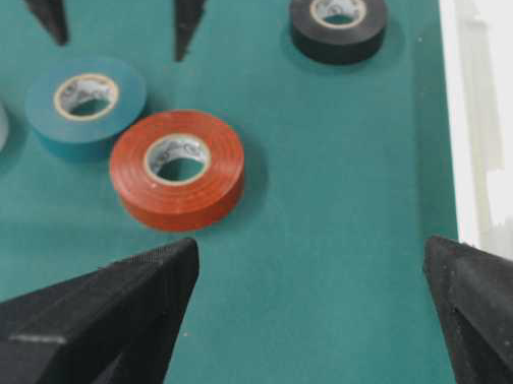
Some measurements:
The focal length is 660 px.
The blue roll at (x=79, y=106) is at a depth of forty centimetres.
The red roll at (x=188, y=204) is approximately seven centimetres in width.
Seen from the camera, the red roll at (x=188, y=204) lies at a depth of thirty-five centimetres.
